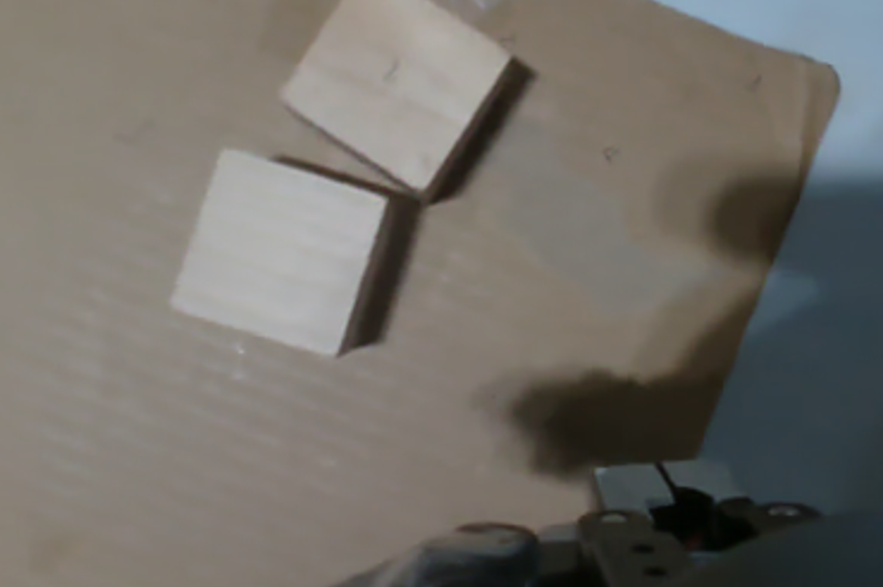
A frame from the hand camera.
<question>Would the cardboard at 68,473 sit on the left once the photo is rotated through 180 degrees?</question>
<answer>No.</answer>
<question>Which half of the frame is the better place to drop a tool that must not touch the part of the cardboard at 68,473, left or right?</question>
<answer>Right.</answer>
